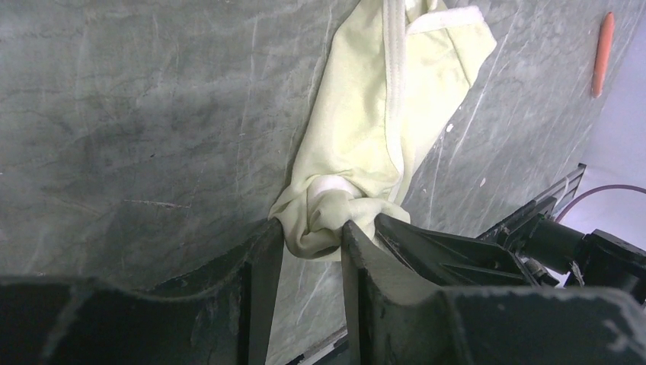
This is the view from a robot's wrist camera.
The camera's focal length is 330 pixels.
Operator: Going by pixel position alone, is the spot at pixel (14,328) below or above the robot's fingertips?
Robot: below
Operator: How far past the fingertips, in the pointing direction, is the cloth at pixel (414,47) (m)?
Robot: about 0.069 metres
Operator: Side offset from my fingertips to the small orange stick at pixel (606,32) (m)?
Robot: 0.327 metres right
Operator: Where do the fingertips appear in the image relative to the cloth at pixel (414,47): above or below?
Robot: below
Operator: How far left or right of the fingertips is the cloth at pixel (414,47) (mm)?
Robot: 49 millimetres right
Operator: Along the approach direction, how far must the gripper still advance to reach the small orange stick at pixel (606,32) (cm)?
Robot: about 29.1 centimetres
